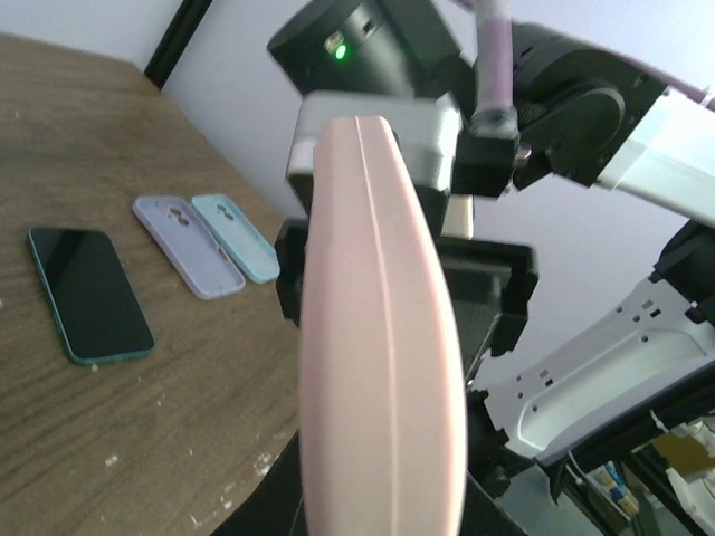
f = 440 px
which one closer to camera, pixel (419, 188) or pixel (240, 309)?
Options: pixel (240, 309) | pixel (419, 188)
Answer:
pixel (419, 188)
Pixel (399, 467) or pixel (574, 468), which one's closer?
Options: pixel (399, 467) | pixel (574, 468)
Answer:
pixel (399, 467)
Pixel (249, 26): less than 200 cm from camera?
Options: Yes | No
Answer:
Yes
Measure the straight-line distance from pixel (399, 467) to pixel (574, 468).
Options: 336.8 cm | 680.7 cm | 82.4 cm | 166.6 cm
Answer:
82.4 cm
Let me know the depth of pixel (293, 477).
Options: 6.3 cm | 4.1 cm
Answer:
6.3 cm
